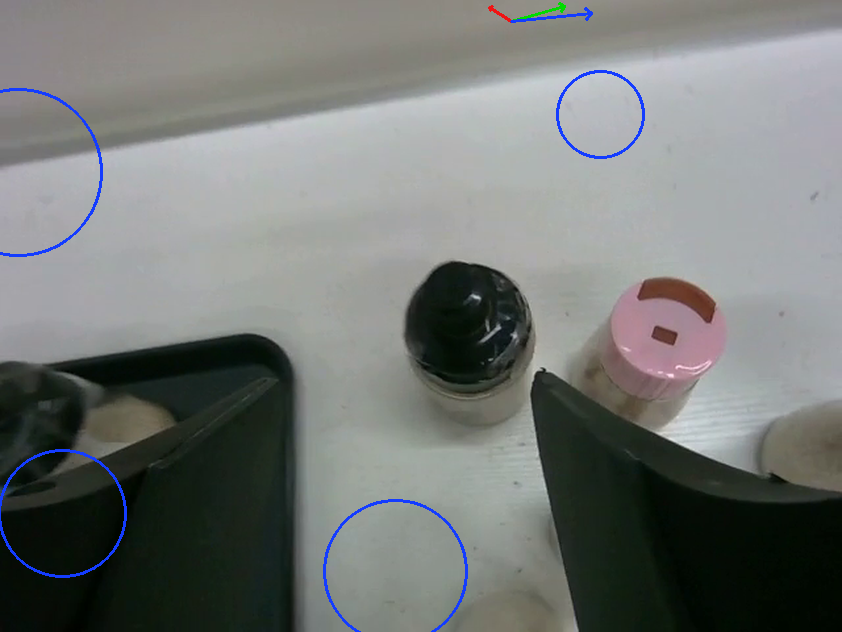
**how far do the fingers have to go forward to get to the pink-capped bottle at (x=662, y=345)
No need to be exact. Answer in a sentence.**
To be level with the pink-capped bottle at (x=662, y=345), the gripper must still advance 48 millimeters.

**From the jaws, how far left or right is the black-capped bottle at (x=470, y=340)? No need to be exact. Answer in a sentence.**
Laterally, the black-capped bottle at (x=470, y=340) lies away from the gripper tips by 26 millimeters right.

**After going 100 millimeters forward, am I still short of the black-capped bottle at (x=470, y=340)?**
No

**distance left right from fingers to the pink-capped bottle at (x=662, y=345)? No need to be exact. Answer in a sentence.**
Centering the tool tip on the pink-capped bottle at (x=662, y=345) calls for a sideways translation of 105 millimeters right.

